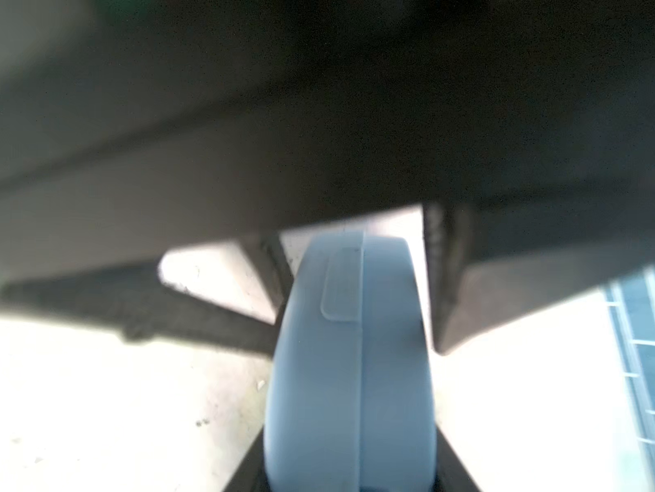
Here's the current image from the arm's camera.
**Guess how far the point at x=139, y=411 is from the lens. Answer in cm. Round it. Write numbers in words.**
Twelve centimetres

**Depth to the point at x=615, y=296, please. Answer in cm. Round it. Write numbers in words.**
Forty-one centimetres

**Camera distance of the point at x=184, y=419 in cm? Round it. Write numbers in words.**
Twelve centimetres

